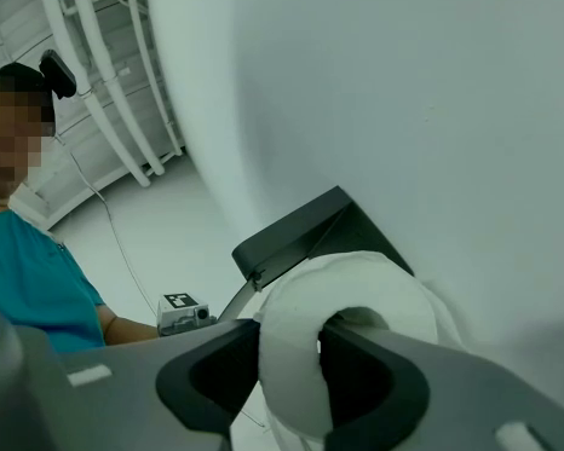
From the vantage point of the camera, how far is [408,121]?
83 mm

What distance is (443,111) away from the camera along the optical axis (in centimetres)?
6.4

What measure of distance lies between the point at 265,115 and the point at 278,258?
0.602 feet

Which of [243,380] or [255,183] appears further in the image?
[255,183]

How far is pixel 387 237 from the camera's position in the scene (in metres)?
0.133

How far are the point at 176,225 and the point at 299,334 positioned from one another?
151.3cm

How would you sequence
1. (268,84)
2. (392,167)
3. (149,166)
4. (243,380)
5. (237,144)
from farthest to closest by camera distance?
(149,166) > (237,144) > (268,84) > (392,167) > (243,380)

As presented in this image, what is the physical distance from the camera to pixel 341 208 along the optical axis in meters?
0.142

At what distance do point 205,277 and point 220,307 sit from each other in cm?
23.2

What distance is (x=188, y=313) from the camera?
0.285 metres

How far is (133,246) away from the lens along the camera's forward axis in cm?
125.6

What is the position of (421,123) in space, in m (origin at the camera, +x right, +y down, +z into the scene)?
(0.075, -0.057, 0.077)

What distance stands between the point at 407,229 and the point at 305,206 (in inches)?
3.08

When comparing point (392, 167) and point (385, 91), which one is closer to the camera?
point (385, 91)

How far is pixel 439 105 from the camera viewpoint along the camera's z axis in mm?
64

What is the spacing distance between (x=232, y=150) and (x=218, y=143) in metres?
0.124

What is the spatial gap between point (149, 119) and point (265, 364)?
76.87 inches

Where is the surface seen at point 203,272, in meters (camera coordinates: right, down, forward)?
(-0.542, 0.321, 1.205)

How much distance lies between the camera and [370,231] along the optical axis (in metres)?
0.140

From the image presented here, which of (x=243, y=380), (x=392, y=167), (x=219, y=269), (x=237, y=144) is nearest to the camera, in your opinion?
(x=243, y=380)

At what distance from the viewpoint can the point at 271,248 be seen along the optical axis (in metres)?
0.123

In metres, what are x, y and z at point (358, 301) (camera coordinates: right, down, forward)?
(0.043, 0.043, 0.092)

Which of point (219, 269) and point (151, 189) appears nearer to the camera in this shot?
point (219, 269)
